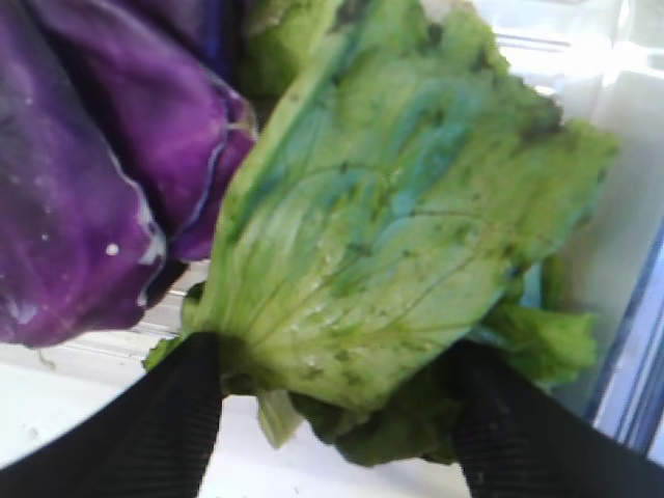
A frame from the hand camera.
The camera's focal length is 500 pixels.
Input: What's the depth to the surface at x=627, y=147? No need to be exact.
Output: roughly 119 mm
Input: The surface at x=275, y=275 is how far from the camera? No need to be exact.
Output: roughly 99 mm
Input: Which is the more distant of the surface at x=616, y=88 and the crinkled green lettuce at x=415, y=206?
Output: the surface at x=616, y=88
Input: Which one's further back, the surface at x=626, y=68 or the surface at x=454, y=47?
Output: the surface at x=626, y=68
